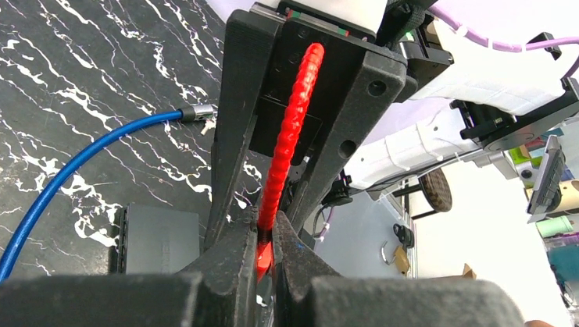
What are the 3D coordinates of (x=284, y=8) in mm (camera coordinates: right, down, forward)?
(-2, -72, 159)

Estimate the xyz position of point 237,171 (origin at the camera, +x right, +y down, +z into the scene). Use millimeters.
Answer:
(-27, 4, 170)

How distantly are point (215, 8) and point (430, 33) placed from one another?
1.862 feet

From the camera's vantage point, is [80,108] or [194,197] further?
[194,197]

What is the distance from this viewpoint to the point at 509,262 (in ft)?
7.428

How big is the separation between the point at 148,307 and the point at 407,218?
3.879 feet

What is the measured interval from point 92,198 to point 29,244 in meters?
0.081

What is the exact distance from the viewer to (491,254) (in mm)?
2340

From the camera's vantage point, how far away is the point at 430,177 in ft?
6.146

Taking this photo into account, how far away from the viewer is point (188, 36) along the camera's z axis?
622mm

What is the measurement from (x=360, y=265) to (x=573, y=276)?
220.3cm

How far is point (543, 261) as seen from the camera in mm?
2180

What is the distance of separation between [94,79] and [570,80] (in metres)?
0.568

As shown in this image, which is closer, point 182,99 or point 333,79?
point 333,79

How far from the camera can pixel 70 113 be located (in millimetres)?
398

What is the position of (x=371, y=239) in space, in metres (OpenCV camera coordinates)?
(0.210, 0.196, 0.879)

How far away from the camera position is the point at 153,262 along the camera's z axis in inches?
15.18

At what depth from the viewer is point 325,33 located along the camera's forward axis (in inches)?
6.00

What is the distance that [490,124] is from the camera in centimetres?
44.3

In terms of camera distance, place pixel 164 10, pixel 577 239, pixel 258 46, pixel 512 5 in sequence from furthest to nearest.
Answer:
pixel 577 239
pixel 512 5
pixel 164 10
pixel 258 46

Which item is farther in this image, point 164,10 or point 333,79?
point 164,10

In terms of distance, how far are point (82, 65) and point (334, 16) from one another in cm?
40.8

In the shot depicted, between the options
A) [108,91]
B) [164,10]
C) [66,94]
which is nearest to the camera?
[66,94]
